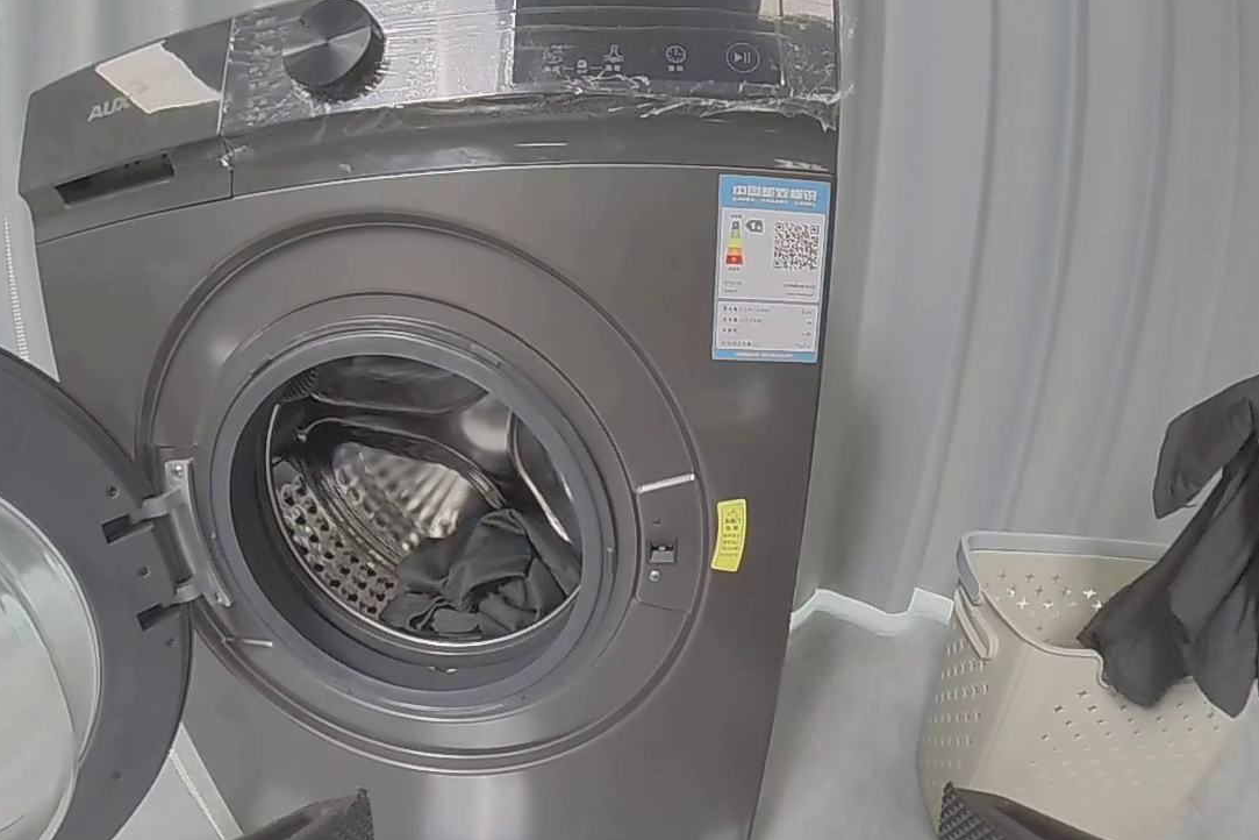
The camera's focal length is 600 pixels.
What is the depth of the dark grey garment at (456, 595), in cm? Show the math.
True size ~ 19.0 cm
Opposite edges: (396, 627), (562, 540)
Apparent size = sqrt((562 - 396)**2 + (627 - 540)**2) = 187 px
Distance = focal length * true size / apparent size = 600 * 19.0 / 187 = 61.0 cm
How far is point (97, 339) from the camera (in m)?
0.357
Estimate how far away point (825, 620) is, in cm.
114.4
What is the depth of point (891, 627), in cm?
111.3
